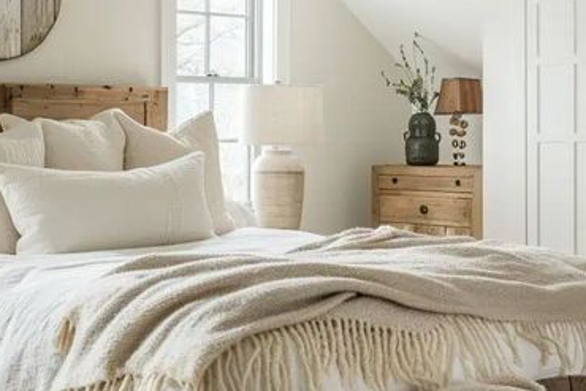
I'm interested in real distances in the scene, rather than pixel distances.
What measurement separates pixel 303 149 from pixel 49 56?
153 centimetres

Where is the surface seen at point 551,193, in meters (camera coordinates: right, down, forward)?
(1.13, -0.01, 5.59)

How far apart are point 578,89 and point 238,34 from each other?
61.8 inches

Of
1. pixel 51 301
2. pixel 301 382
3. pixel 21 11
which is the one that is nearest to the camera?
pixel 301 382

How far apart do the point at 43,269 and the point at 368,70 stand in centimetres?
328

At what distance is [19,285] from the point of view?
3241 mm

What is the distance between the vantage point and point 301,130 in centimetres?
540

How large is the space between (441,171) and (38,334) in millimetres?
3202

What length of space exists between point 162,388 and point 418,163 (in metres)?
3.67

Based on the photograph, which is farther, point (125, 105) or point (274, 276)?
point (125, 105)

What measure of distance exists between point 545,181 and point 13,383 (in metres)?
3.18

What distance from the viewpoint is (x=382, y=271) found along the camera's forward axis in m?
2.97

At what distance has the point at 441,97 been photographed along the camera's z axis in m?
5.94

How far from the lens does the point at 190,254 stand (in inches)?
129

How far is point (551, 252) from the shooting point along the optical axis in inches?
147

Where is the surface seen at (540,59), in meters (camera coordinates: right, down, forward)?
(1.09, -0.60, 5.58)

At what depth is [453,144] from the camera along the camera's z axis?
611 centimetres

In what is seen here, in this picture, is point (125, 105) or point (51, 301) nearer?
point (51, 301)

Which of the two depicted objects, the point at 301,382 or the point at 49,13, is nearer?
the point at 301,382

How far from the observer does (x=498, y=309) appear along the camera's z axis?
3.16m

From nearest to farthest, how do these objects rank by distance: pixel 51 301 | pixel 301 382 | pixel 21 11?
pixel 301 382 → pixel 51 301 → pixel 21 11

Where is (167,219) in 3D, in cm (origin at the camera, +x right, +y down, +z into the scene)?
(-42, 8, 418)

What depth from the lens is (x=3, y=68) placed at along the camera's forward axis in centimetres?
480
